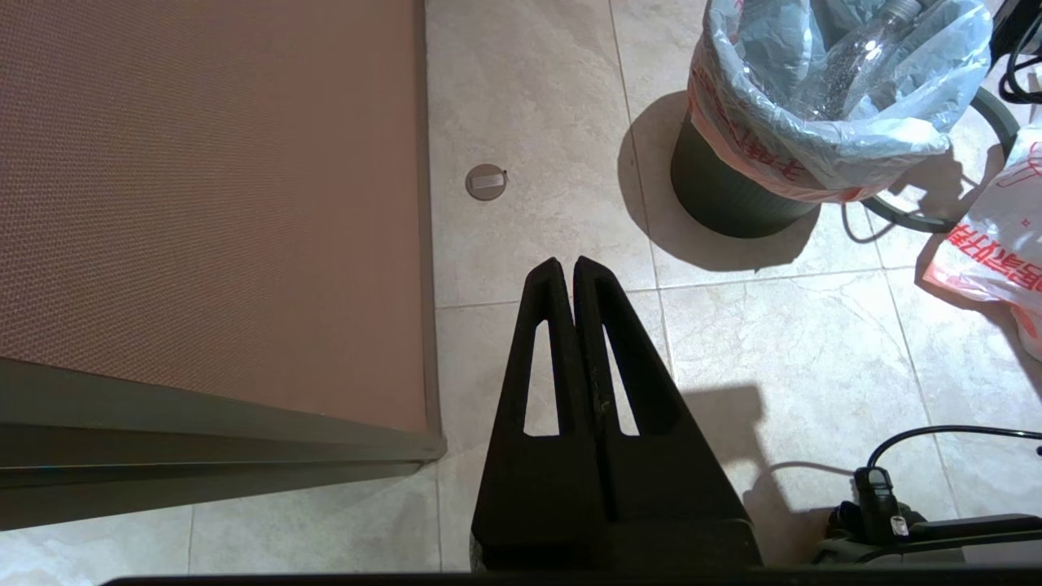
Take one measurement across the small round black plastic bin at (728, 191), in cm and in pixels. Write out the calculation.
Physical span ≈ 17.8 cm
Edge pixels: (673, 153), (782, 229)
Span in pixels = √((782 − 673)² + (229 − 153)²) = 133 px
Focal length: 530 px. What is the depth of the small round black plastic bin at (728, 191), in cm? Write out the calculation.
Depth = focal length × physical span / span in pixels = 530 × 17.8 / 133 = 70.9 cm
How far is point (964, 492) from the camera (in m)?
0.63
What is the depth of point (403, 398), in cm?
50.7
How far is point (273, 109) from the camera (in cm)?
28.3
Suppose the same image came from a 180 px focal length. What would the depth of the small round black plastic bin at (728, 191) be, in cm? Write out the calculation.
Depth = focal length × physical span / span in pixels = 180 × 17.8 / 133 = 24.1 cm
